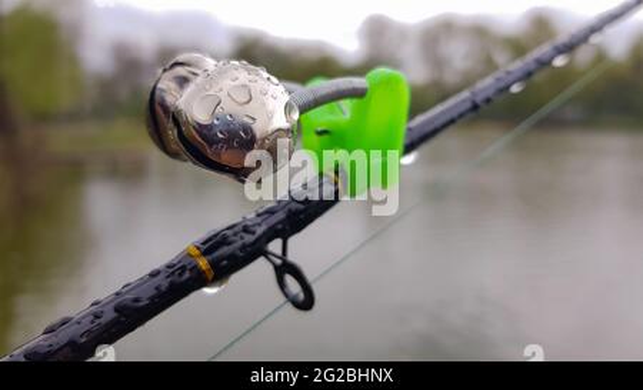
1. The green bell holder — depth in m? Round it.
0.19 m
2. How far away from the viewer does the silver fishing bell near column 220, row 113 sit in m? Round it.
0.15 m
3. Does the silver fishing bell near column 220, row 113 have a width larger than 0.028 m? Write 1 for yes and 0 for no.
0
